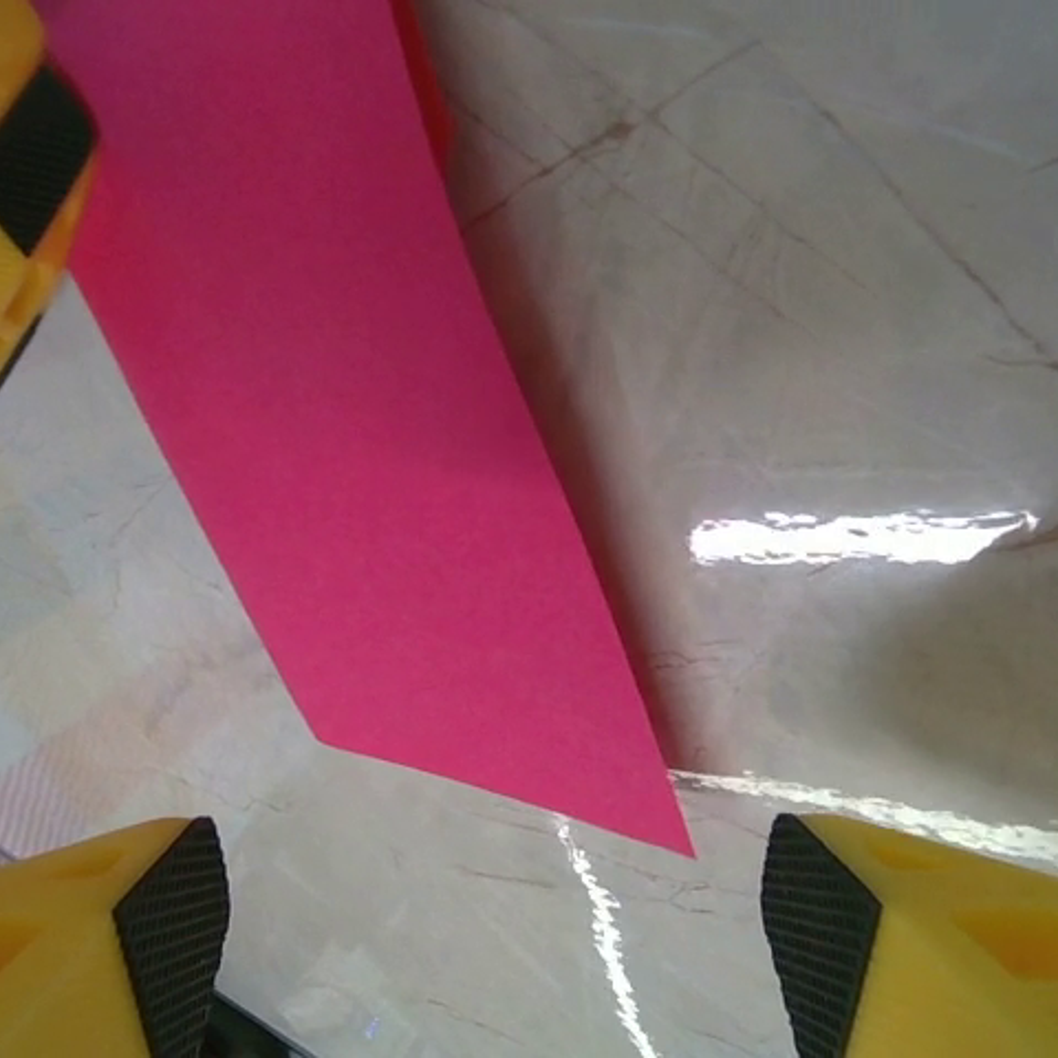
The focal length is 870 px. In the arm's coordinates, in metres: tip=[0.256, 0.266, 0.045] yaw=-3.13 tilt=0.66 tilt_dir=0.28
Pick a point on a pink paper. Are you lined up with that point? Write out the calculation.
Pink paper: at (276, 276)
Going straight down, the gripper lands at: (649, 669)
Error right in the picture ≈ -0.060 m
Error up in the picture ≈ 0.043 m
Picture right, in the arm's axes = (cos(yaw), sin(yaw)) = (cos(-3.13), sin(-3.13)) = (-1.000, -0.012)
Picture up, in the arm's axes = (-sin(yaw), cos(yaw)) = (0.012, -1.000)
Move = error right × picture right + error up × picture up = -0.060 × (-1.000, -0.012) + 0.043 × (0.012, -1.000) = (0.061, -0.042) m
Target = tip + move = (0.256, 0.266) + (0.061, -0.042) = (0.317, 0.224) m
Length of the move = √(0.061² + (-0.042)²) = 0.074 m
Lined up (within 0.02 m)? 0.074 ≥ 0.02, so no
